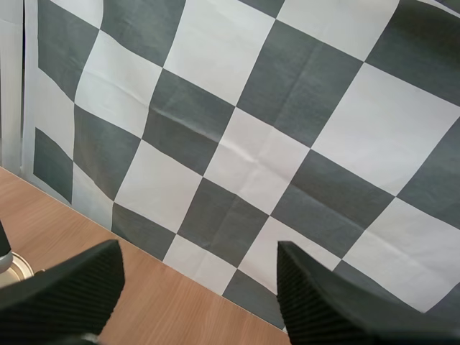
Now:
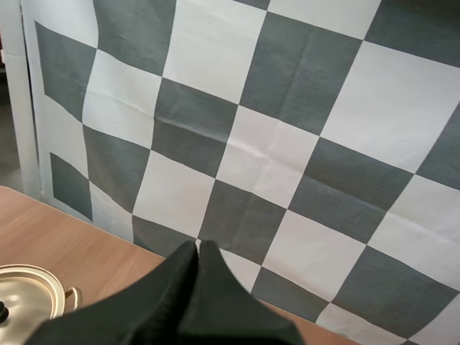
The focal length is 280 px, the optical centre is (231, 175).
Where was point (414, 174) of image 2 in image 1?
[395, 197]
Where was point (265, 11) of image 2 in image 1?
[274, 19]
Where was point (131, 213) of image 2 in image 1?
[113, 201]
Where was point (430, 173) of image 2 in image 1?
[410, 198]
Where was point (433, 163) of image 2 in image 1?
[413, 189]
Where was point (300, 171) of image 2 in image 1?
[287, 180]
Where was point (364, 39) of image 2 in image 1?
[364, 61]
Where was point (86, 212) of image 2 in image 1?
[66, 193]
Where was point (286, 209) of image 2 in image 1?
[268, 215]
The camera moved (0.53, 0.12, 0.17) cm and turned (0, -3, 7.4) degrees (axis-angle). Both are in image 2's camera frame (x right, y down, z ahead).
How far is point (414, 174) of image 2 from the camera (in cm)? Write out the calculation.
In image 1: (395, 197)
Lens distortion: small
Without the rotation = (395, 197) rotated by (0, 3, -7.4) degrees = (417, 175)
Shift in x = 417 - 414 = 3 px, too small to triangulate
Estimated depth: about 43.3 cm
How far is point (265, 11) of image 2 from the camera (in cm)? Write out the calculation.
In image 1: (274, 19)
Lens distortion: small
Without the rotation = (274, 19) rotated by (0, 3, -7.4) degrees = (268, 13)
Shift in x = 268 - 265 = 3 px, too small to triangulate
Estimated depth: about 42.8 cm
